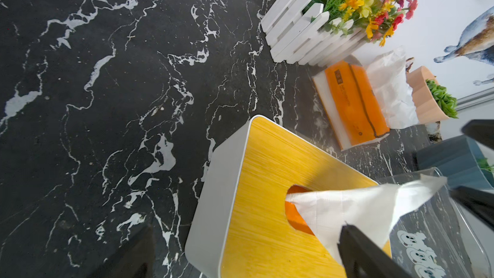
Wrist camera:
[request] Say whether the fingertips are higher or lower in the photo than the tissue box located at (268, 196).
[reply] Lower.
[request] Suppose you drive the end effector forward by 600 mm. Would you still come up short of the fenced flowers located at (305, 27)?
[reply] No.
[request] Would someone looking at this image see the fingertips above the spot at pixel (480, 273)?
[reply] Yes.
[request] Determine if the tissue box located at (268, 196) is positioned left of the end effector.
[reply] No.
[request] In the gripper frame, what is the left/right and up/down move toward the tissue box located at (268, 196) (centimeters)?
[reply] right by 1.4 and down by 3.4
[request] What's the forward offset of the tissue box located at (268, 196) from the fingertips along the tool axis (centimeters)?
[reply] 5.6
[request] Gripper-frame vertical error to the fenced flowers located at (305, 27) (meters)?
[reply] up by 0.074
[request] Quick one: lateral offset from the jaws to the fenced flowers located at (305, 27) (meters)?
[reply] right by 0.087
